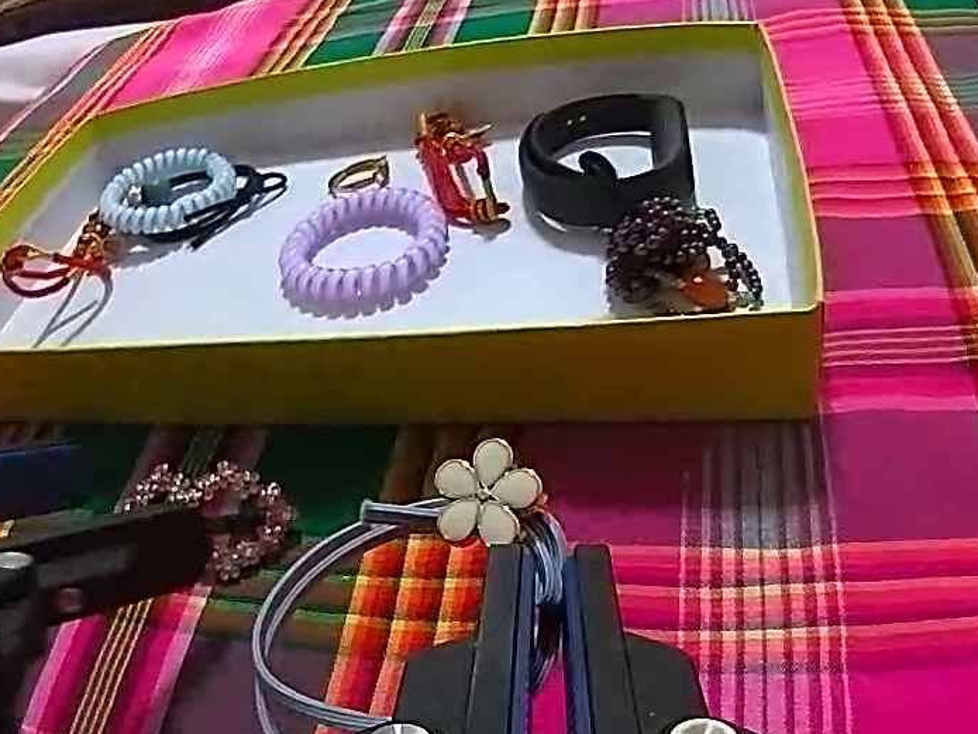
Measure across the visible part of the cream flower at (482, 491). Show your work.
Actual size ≈ 1.6 cm
Endpoints: (437, 491), (541, 491)
Size in pixels = 541 - 437 = 104 px
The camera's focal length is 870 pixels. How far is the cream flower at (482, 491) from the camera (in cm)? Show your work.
Distance = focal length · actual size / size in pixels = 870 · 1.6 / 104 = 13.4 cm
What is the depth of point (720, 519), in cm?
17.9
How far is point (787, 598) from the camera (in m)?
0.163
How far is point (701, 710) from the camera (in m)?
0.087
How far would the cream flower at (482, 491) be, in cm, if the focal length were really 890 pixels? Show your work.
Distance = focal length · actual size / size in pixels = 890 · 1.6 / 104 = 13.7 cm
